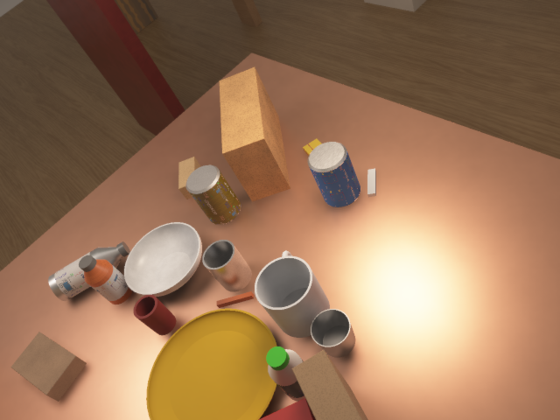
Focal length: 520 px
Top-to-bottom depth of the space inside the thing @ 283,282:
95 mm
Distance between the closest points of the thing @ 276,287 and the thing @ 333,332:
7 mm
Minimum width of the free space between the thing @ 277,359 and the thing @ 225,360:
7 mm
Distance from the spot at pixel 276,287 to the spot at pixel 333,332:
121 mm
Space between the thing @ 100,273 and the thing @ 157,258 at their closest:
10 mm
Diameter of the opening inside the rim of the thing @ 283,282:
89 mm
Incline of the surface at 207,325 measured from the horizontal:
21 deg
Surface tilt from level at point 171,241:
36 deg
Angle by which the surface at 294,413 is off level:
0 deg
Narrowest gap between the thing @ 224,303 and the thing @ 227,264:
16 mm
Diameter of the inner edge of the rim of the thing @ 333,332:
60 mm
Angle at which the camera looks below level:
46 deg
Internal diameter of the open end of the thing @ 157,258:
161 mm
